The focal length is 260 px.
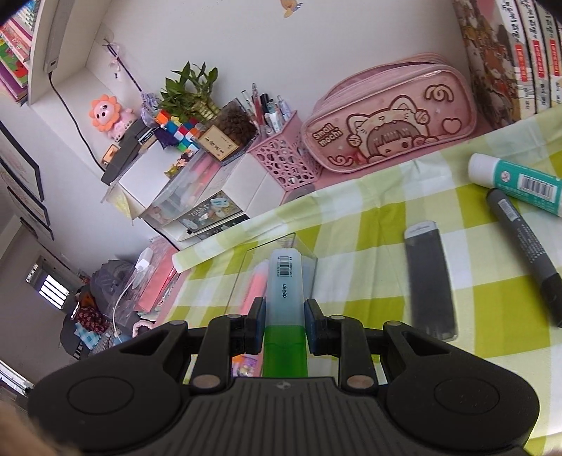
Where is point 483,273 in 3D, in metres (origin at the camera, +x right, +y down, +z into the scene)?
(0.148, 0.022, 0.151)

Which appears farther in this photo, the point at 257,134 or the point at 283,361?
the point at 257,134

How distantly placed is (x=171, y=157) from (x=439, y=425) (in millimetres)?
503

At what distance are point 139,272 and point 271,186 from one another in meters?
0.55

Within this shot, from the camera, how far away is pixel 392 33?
23.5cm

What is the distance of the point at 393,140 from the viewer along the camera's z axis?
27.8 centimetres

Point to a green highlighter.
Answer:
[285,305]

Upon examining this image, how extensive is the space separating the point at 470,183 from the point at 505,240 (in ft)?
0.26

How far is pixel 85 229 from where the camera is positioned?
47.00 inches

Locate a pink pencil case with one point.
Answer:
(390, 130)

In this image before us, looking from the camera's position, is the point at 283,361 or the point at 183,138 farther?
the point at 183,138

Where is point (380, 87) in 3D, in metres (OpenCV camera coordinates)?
(0.107, -0.171, 0.234)

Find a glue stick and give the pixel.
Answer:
(516,182)

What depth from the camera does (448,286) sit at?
163mm

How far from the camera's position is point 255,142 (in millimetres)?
400

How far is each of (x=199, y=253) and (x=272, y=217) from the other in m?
0.15

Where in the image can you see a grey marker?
(527, 251)

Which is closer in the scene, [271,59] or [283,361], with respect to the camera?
[283,361]

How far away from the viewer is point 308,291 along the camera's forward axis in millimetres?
255

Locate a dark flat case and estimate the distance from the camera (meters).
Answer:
(430, 281), 0.177 meters

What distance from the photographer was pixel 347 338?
0.08 meters

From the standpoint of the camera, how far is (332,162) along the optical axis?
0.34 metres
